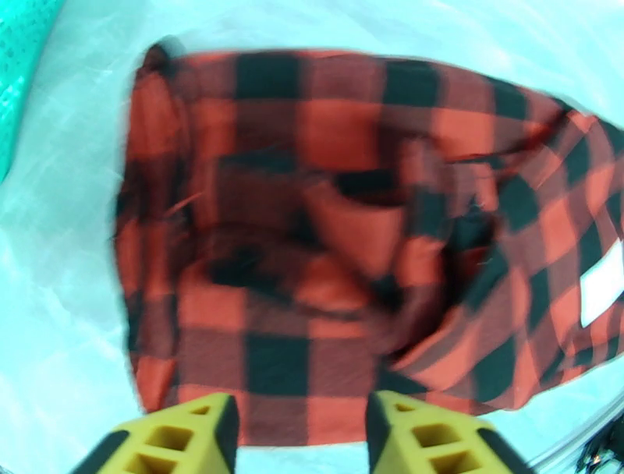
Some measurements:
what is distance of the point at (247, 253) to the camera It's roughly 15.4 centimeters from the lens.
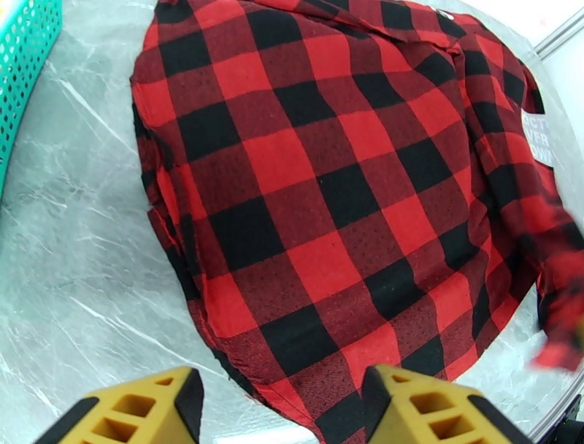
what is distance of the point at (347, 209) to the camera It's roughly 21.5 centimeters from the lens.
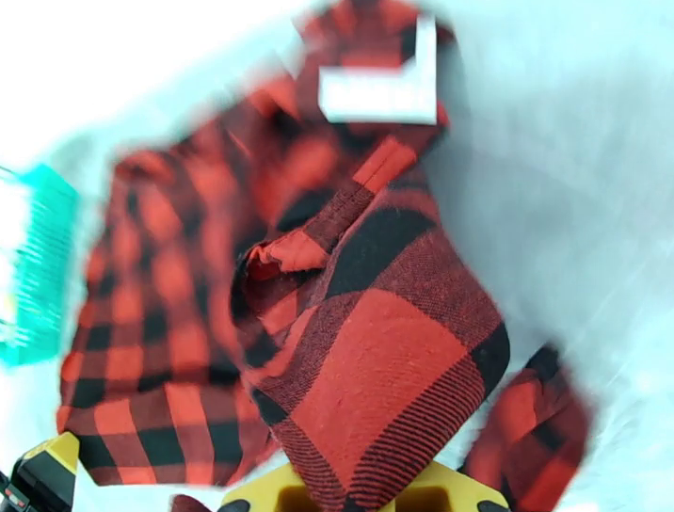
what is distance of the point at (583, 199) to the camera It's roughly 23.8 centimeters from the lens.
